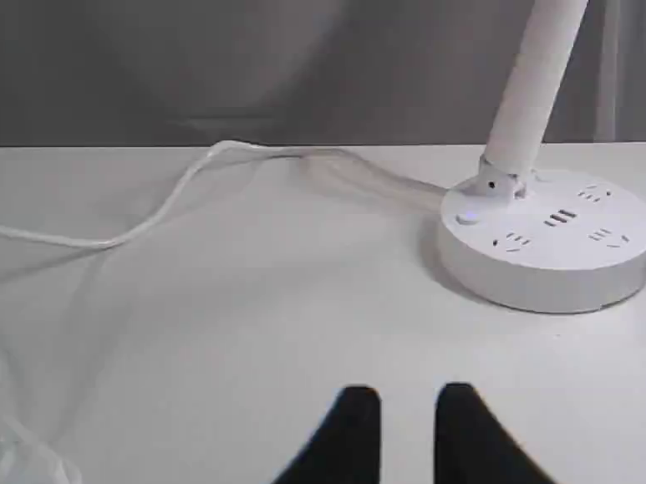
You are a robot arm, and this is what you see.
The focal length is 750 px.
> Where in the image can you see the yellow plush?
not in frame
> Locate the lamp and estimate the distance from the camera (inches).
[547, 242], 18.3 inches
